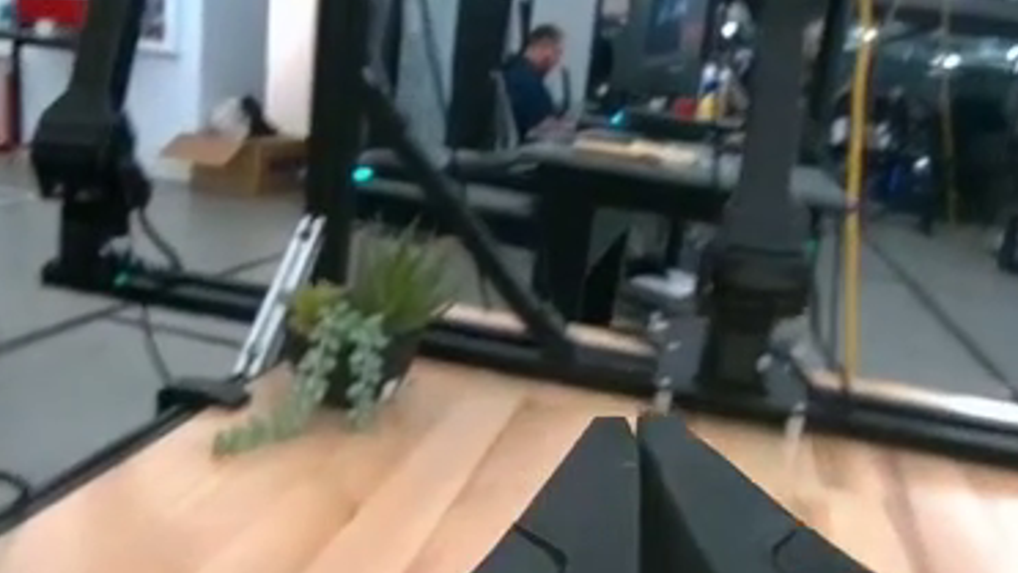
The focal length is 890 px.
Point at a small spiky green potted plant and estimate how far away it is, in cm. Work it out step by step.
Location: (355, 324)
Opposite edges: (286, 322), (394, 388)
Apparent size = √((394 − 286)² + (388 − 322)²) = 127 px
Physical size ≈ 9.0 cm
Distance from the camera = focal length × physical size / apparent size = 890 × 9.0 / 127 = 63.1 cm
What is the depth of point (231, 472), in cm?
53.4
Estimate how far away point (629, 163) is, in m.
1.20
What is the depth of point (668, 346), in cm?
80.1
